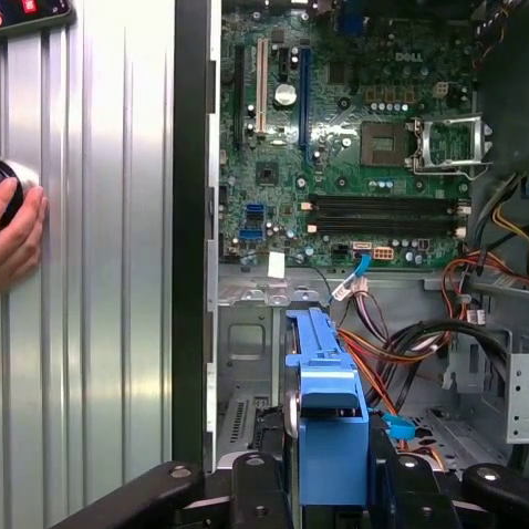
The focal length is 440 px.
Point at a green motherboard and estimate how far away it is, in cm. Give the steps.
Pixel: (319, 185)
Endpoints: (342, 265), (348, 35)
Span in the image = sqrt((348 - 342)**2 + (265 - 35)**2) = 230 px
Actual span ~ 22.0 cm
Depth = focal length * actual span / span in the image = 440 * 22.0 / 230 = 42.1 cm
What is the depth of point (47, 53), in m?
0.422
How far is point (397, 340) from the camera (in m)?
0.395
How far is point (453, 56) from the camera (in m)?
0.417
